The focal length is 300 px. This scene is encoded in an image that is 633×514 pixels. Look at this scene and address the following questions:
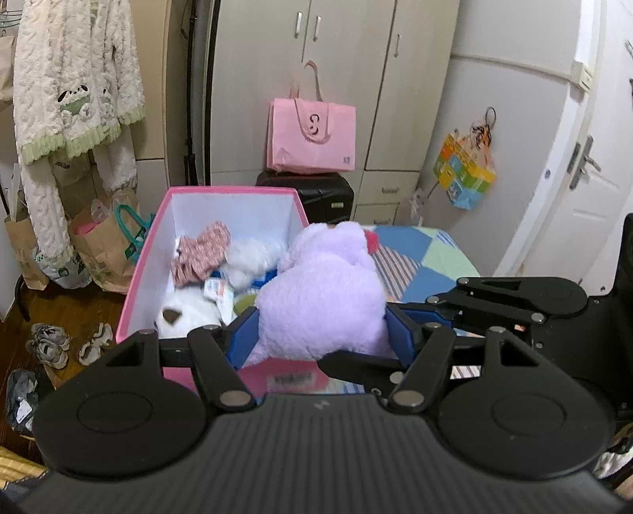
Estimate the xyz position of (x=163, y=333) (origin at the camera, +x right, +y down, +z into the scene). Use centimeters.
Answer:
(-16.1, 9.2, 26.2)

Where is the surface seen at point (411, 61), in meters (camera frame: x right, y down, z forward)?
(0.400, -0.794, 1.066)

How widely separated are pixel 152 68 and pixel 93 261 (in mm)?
757

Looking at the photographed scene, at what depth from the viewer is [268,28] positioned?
0.83 metres

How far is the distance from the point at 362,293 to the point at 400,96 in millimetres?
1263

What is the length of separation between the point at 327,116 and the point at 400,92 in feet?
1.30

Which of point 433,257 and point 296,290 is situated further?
point 433,257

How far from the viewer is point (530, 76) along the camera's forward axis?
0.73 meters

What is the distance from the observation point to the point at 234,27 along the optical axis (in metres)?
0.79

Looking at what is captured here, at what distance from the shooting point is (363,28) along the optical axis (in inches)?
36.36

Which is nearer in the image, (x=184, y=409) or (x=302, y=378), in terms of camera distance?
(x=184, y=409)

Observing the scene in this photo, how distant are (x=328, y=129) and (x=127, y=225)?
32.80 inches

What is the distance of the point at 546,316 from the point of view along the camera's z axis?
0.389ft

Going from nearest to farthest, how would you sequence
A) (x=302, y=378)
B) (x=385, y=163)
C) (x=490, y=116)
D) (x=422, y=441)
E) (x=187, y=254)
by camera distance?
(x=422, y=441) < (x=302, y=378) < (x=187, y=254) < (x=490, y=116) < (x=385, y=163)

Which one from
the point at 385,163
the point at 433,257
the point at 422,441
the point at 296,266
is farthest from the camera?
the point at 385,163

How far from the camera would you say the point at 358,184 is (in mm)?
1379

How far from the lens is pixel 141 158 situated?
3.453ft

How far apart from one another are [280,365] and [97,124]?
84.7 centimetres

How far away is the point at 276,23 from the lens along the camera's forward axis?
82.8cm

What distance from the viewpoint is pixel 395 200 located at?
151.6cm

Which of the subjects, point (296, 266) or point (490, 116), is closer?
point (296, 266)

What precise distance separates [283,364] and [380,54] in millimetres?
1202

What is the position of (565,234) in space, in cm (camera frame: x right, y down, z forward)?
(107.2, -4.1, 95.5)
